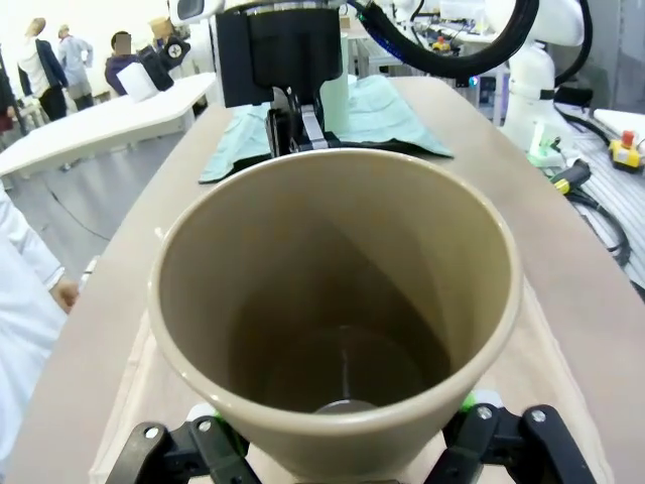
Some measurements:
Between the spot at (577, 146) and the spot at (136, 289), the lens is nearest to the spot at (136, 289).
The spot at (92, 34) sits 3498 mm from the camera.
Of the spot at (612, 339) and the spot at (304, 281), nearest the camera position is the spot at (304, 281).
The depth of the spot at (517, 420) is 90 mm.
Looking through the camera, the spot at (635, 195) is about 621 mm away.
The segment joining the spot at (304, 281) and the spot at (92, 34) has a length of 5278 mm.
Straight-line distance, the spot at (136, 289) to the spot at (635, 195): 979 mm.
